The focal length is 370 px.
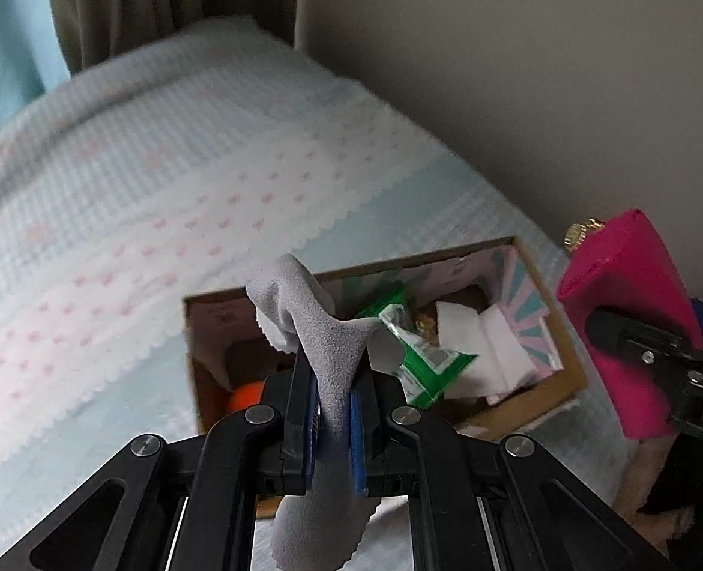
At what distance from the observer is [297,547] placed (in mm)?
99

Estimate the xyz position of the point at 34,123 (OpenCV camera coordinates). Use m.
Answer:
(-0.508, -0.249, 0.387)

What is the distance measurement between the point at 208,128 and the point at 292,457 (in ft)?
1.685

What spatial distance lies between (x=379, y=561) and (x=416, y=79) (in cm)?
75.0

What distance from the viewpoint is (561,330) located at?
0.301 metres

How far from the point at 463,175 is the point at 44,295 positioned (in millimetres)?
593

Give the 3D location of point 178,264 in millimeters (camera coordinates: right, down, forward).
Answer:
(-191, -21, 378)

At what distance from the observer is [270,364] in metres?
0.340

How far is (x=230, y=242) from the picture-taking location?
401mm

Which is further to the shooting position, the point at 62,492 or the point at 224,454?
the point at 62,492

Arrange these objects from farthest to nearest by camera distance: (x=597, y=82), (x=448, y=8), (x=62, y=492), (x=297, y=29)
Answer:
1. (x=297, y=29)
2. (x=448, y=8)
3. (x=597, y=82)
4. (x=62, y=492)

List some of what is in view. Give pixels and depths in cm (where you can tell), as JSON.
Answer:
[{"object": "beige wall", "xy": [543, 33], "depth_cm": 39.8}, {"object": "green packet", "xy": [422, 349]}, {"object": "pouch", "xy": [628, 271], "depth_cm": 11.7}, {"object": "grey cloth", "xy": [326, 358], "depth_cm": 10.4}, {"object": "bed", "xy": [92, 244], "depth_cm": 36.7}, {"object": "open cardboard box", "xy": [567, 364], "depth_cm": 29.7}]

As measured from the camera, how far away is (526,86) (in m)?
0.480

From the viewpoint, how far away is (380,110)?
21.85 inches

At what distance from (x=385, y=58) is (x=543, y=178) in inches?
15.18

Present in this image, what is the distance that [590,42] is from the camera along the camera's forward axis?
0.351m

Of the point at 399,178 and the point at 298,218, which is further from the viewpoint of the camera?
the point at 399,178

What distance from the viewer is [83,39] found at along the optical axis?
1.410 ft
